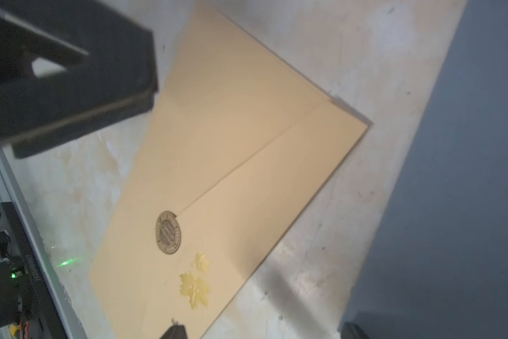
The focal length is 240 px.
> Suppose the envelope and the round seal swapped positions. From the camera's view, which side of the round seal would the envelope sit on, left or right?
Left.
> For someone behind the camera facing the same way, is the round seal on their left-hand side?
Yes.
